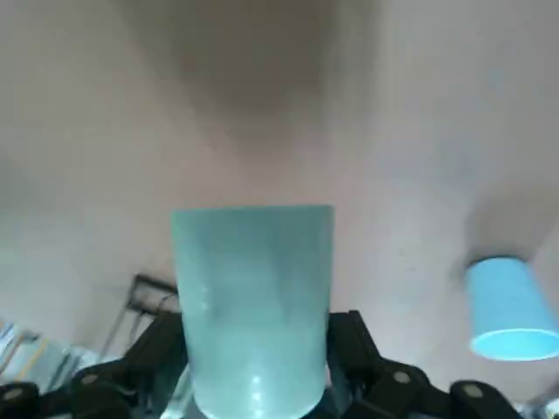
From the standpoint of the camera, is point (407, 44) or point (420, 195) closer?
point (407, 44)

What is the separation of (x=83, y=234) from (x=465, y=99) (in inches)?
17.80

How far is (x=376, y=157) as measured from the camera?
27.8 centimetres

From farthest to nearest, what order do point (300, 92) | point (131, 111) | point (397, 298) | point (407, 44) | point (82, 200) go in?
point (397, 298), point (82, 200), point (131, 111), point (300, 92), point (407, 44)

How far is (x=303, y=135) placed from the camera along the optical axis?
0.894 feet

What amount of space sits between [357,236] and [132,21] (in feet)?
0.89

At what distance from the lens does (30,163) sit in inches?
13.76

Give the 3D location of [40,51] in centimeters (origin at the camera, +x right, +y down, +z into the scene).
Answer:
(-18.2, -12.1, 25.2)

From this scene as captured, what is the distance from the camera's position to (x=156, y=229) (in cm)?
40.3

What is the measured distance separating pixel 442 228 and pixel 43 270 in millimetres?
587

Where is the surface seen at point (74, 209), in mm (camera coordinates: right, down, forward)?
(-246, -5, 398)

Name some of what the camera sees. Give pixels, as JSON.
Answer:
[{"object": "green IKEA cup", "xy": [254, 310]}]

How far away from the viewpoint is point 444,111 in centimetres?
23.8

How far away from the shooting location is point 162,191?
351mm

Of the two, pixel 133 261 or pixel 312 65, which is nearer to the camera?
pixel 312 65

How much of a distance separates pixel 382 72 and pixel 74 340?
36.12 inches

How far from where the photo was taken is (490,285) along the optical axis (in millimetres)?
334

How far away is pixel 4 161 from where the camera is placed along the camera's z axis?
0.35m
